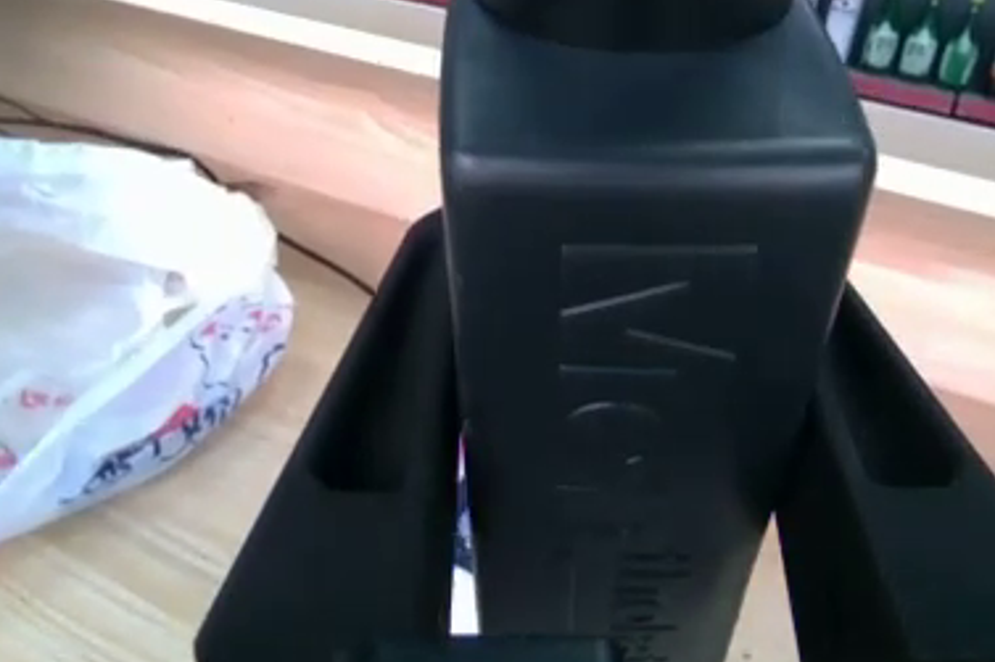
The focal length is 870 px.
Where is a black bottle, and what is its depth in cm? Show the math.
Location: (661, 146)
Opposite edges: (449, 243), (853, 243)
Span in the image = 853 − 449 = 404 px
Real span ≈ 3.3 cm
Depth = focal length × real span / span in the image = 870 × 3.3 / 404 = 7.1 cm
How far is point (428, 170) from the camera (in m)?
0.686
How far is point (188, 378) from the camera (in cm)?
40.5
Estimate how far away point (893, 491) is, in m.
0.078
